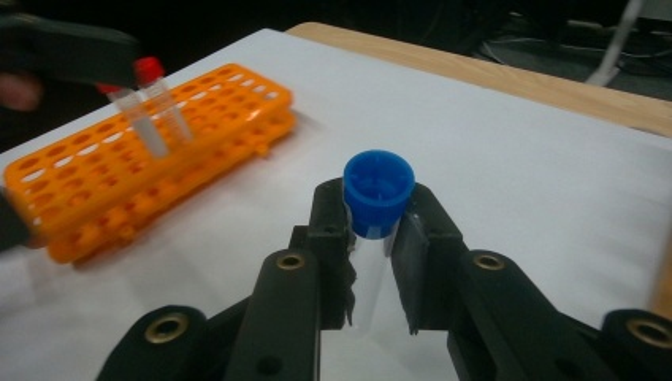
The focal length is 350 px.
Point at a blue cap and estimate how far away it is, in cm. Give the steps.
Location: (379, 178)
Edge pixels: (379, 151), (379, 237)
Span in pixels = 237 - 151 = 86 px
Actual span ~ 2.0 cm
Depth = focal length * actual span / span in pixels = 350 * 2.0 / 86 = 8.1 cm
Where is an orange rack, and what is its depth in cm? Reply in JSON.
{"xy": [92, 188], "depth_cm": 26.9}
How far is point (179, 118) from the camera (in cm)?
28.0
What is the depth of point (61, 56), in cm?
15.7
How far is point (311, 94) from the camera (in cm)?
41.8
